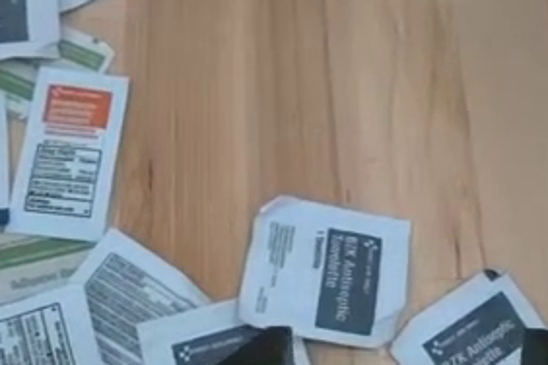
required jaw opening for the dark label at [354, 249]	0.8 inches
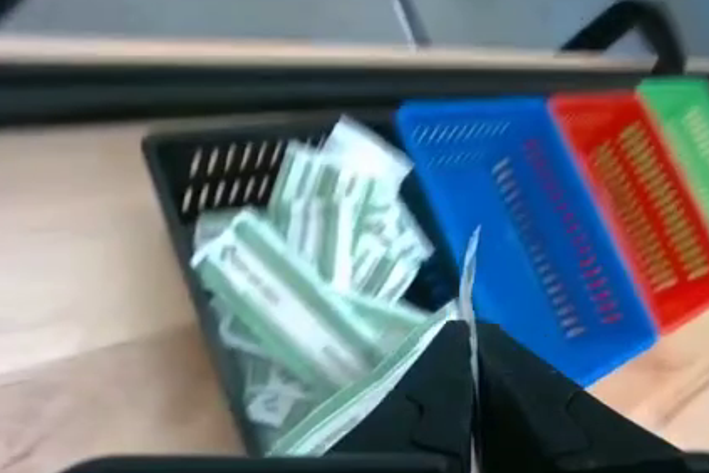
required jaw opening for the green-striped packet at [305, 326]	1.2 inches
